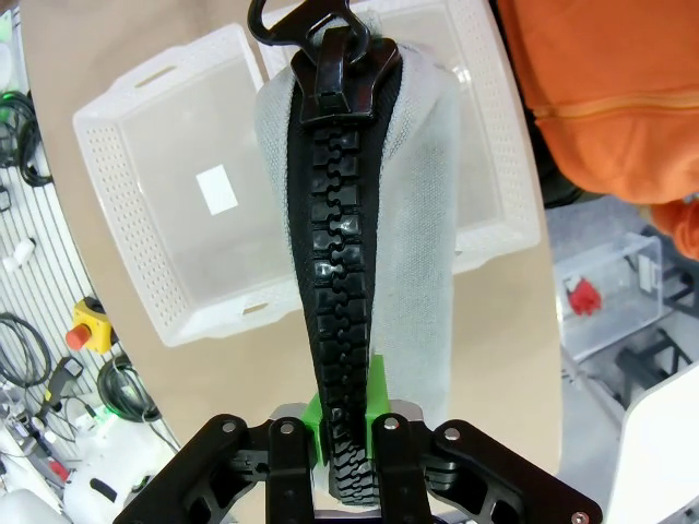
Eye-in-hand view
<question>Depth-wise, which is further back, the spot at pixel (x=367, y=495) or the spot at pixel (x=78, y=215)?
1. the spot at pixel (x=367, y=495)
2. the spot at pixel (x=78, y=215)</question>
<answer>2</answer>
<question>Depth-wise, which is further back, the spot at pixel (x=407, y=270) or the spot at pixel (x=487, y=118)?
1. the spot at pixel (x=487, y=118)
2. the spot at pixel (x=407, y=270)</question>
<answer>1</answer>
<question>Depth-wise, which is further back, the spot at pixel (x=656, y=155) or the spot at pixel (x=24, y=161)?
1. the spot at pixel (x=656, y=155)
2. the spot at pixel (x=24, y=161)</question>
<answer>2</answer>
